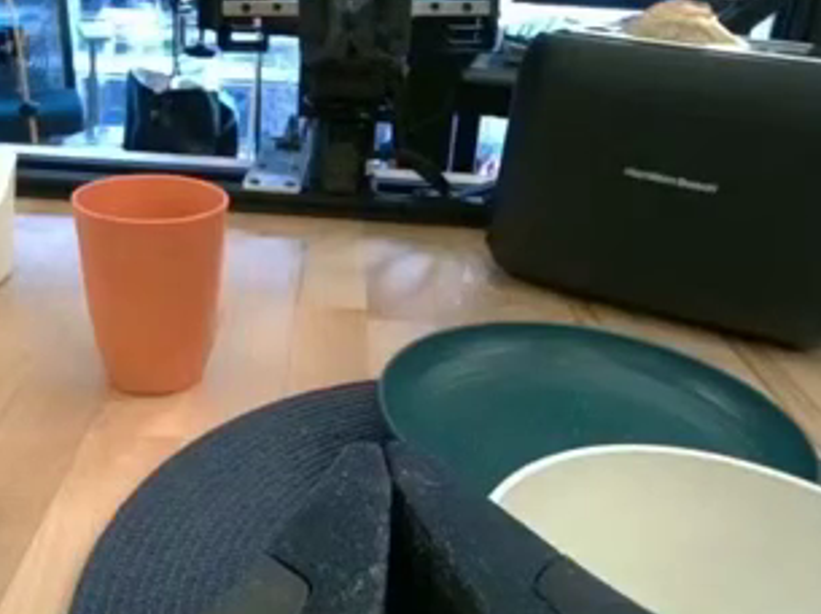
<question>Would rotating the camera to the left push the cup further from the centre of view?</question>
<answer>no</answer>
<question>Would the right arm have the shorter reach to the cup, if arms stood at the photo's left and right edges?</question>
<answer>no</answer>
